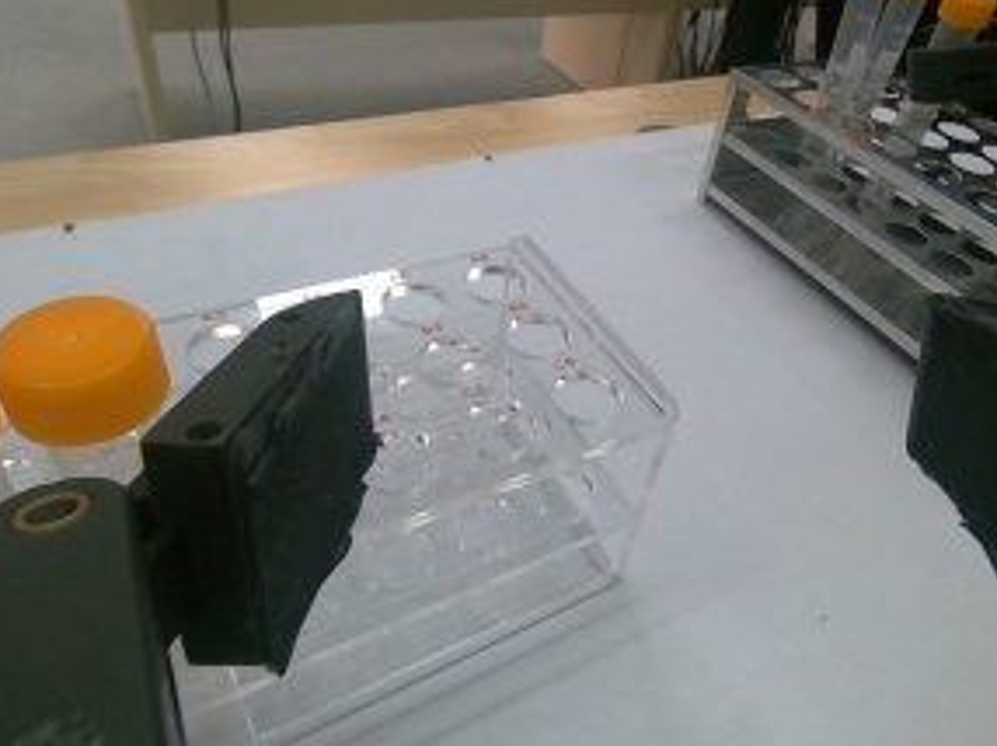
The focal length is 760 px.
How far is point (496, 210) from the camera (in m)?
0.373
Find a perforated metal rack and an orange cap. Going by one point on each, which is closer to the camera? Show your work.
Perforated metal rack: at (963, 214), depth ~ 28.2 cm
Orange cap: at (78, 371), depth ~ 10.2 cm
Compare the depths: 10.2 < 28.2
Closer to the camera: orange cap
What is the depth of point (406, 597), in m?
0.184
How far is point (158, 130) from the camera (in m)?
1.461
